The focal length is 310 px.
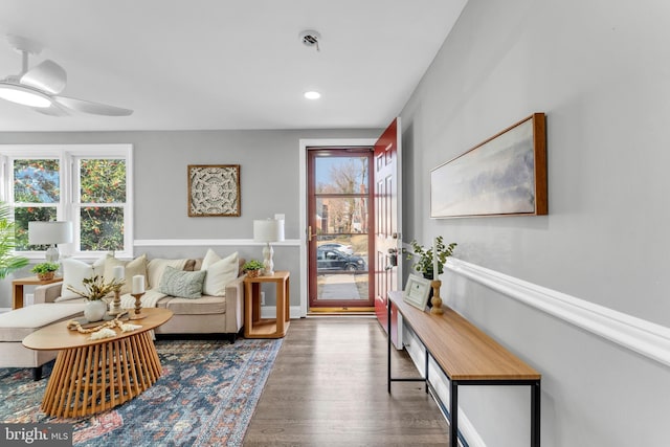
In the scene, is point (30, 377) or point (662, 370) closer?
point (662, 370)

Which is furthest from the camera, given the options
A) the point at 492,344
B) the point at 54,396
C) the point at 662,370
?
the point at 54,396

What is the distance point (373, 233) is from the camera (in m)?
4.12

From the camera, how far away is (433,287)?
174 cm

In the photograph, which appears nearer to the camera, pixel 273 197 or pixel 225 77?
pixel 225 77

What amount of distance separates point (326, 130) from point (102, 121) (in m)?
2.60

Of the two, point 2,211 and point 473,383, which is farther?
point 2,211

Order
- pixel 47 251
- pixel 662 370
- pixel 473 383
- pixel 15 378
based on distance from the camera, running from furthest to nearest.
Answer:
pixel 47 251 > pixel 15 378 > pixel 473 383 > pixel 662 370

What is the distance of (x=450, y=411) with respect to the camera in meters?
1.05

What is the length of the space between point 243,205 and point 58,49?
7.24 ft

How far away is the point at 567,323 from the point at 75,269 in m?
4.29

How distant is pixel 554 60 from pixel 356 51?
1417 millimetres

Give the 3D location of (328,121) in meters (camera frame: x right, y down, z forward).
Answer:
(-0.08, -1.18, 3.65)

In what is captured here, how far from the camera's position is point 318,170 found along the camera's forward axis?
4141 millimetres

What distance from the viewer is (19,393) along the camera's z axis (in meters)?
2.24

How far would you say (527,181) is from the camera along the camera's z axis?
3.64ft

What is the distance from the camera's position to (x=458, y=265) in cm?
179

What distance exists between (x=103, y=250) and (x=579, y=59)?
4931mm

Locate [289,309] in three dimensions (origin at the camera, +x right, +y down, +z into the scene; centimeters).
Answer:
(-56, 106, 386)

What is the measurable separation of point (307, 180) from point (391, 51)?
84.9 inches

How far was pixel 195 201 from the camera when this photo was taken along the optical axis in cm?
396

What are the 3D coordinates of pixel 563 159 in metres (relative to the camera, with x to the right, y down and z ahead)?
(0.72, -0.20, 0.98)

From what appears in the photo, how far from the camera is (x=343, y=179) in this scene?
414 centimetres
